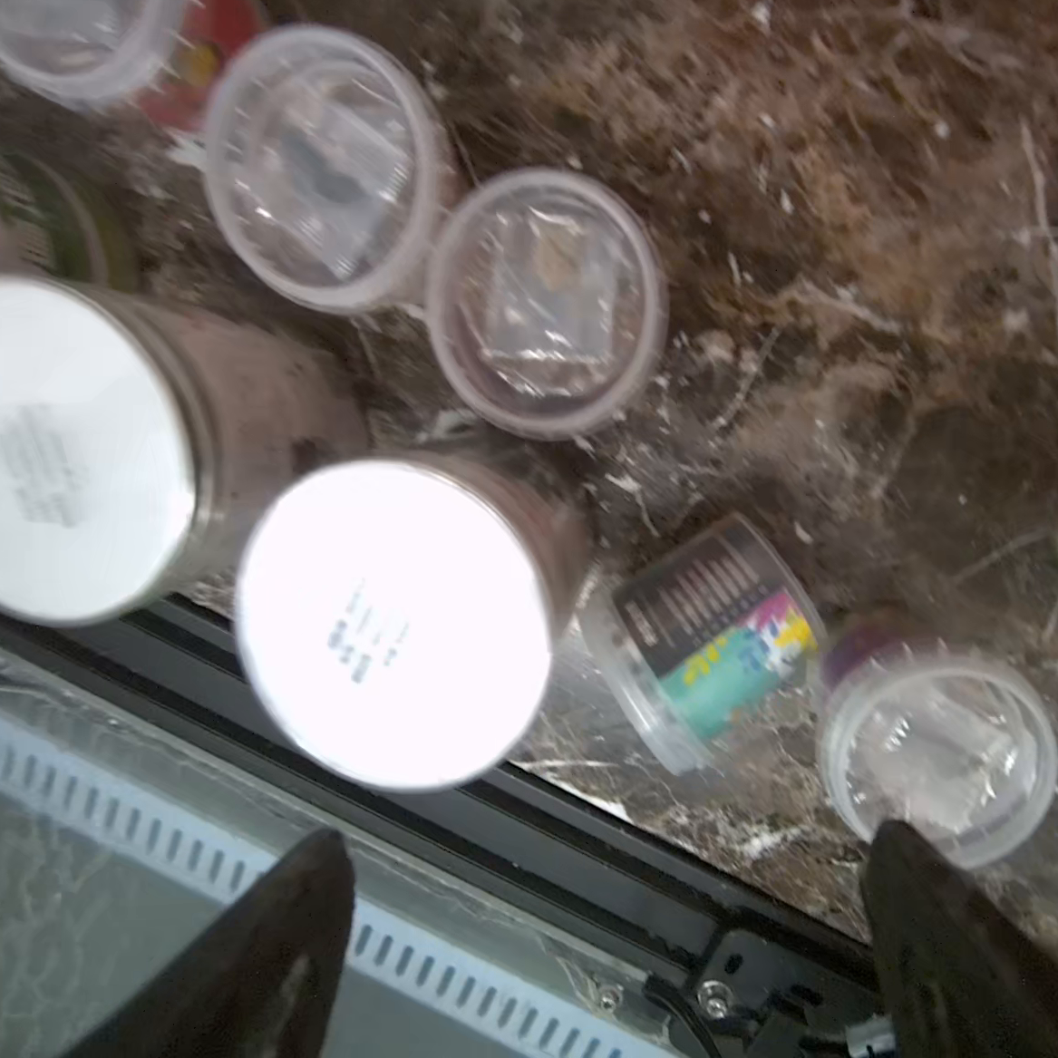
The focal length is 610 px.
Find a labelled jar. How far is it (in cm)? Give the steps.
Pixel: (705, 633)
Edges: (617, 698), (802, 587)
Apparent span = sqrt((802 - 617)^2 + (698 - 587)^2) = 216 px
Actual span: about 6.8 cm
Depth = focal length * actual span / apparent span = 610 * 6.8 / 216 = 19.2 cm
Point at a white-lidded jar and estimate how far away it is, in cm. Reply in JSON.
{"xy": [95, 429], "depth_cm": 15.0}
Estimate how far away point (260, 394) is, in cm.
18.3
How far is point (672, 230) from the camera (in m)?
0.227
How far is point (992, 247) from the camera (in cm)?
21.9
